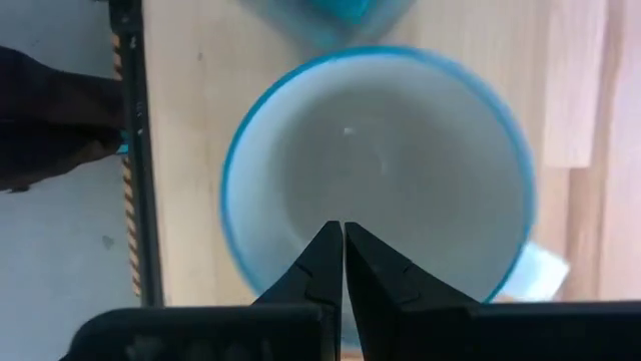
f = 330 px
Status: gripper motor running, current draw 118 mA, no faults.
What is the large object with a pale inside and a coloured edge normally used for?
Holding drinks

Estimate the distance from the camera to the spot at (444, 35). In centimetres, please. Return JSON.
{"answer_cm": 22.2}

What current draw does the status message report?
The reported current draw is 118 mA.

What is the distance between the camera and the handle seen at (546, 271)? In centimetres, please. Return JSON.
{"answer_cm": 23.7}

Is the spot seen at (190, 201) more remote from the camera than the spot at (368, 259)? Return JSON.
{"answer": true}

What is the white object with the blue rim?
A mug

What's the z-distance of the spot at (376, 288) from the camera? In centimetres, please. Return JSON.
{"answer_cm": 7.3}

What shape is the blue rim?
Round

